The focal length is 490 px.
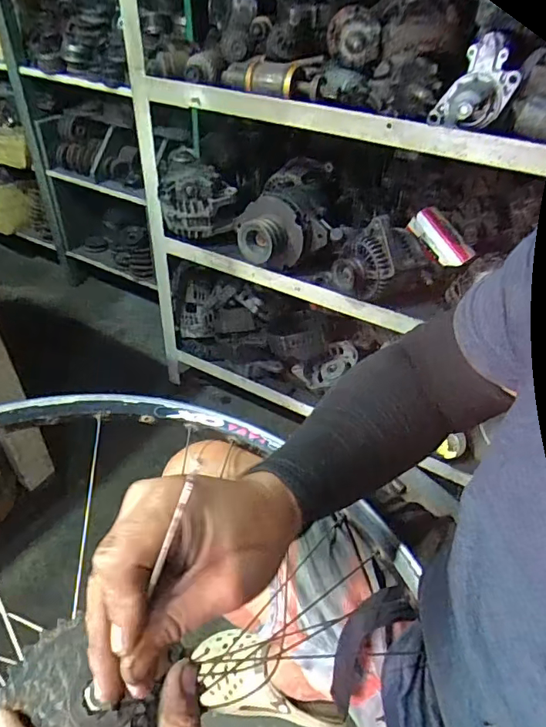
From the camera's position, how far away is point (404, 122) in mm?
708

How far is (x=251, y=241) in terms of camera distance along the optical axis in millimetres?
973

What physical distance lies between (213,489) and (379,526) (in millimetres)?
250

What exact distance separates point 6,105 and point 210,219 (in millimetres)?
1129

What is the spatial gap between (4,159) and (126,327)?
66.8 centimetres

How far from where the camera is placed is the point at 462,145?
69.5cm

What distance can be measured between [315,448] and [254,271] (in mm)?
699

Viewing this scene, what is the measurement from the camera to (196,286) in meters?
1.229

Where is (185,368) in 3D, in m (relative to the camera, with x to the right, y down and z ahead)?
(-0.249, 0.014, 1.408)

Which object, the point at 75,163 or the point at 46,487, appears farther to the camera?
the point at 75,163

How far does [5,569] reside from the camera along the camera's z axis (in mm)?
1026

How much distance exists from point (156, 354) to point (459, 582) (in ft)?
4.435

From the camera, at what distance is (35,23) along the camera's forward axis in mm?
1333

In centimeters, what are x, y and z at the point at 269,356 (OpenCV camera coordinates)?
(-0.8, -1.8, 120.2)

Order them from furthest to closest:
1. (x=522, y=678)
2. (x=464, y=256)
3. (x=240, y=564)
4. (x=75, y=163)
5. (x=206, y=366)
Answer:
1. (x=75, y=163)
2. (x=206, y=366)
3. (x=464, y=256)
4. (x=522, y=678)
5. (x=240, y=564)

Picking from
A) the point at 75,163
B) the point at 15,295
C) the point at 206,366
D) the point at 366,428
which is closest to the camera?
the point at 366,428

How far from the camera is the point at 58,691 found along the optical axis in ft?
0.918

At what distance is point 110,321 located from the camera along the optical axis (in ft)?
5.405

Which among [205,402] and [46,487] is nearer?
[46,487]

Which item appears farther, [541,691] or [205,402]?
[205,402]

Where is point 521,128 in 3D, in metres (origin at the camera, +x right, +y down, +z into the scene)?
(0.341, -0.323, 0.678)

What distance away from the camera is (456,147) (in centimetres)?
70.2

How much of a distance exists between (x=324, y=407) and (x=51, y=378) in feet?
3.999
